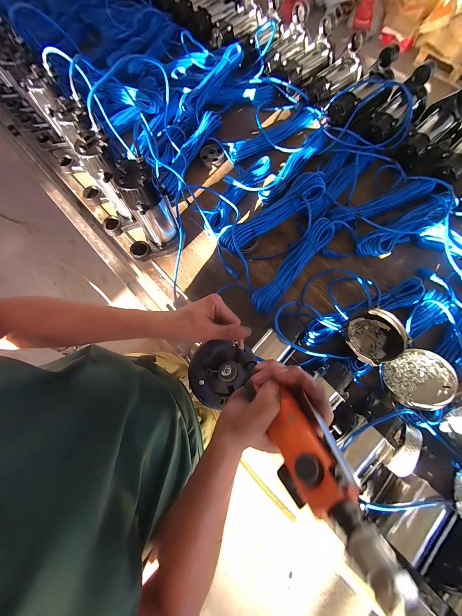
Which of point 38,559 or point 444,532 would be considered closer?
point 38,559

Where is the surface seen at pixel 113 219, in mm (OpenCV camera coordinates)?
(-367, -278, 704)

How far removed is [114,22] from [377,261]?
168.3 cm

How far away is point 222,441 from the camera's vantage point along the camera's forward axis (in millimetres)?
242

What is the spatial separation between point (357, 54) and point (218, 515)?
140.9cm

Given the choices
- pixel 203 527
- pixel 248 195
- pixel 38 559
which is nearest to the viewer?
pixel 38 559

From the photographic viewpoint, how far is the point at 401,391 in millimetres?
544

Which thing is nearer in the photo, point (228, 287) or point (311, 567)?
point (228, 287)

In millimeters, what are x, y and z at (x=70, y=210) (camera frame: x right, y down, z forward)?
(-578, -351, 809)

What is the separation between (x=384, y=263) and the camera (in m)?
0.70

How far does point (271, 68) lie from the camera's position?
915mm

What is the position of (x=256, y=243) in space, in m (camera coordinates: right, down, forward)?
(0.079, -0.199, 0.692)

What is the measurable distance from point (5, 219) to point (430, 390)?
3040 millimetres

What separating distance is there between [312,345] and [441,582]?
47.3 centimetres

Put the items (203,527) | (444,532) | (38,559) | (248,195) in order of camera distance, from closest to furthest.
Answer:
(38,559) < (203,527) < (444,532) < (248,195)

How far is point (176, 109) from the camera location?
867mm

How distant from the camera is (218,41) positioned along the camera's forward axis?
1.01 metres

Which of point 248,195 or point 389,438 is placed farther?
point 248,195

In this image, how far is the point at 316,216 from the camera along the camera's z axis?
712mm

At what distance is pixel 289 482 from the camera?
0.18 meters

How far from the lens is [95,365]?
0.40 metres

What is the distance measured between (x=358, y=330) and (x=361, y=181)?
57.7 cm

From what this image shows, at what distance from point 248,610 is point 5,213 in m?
3.30
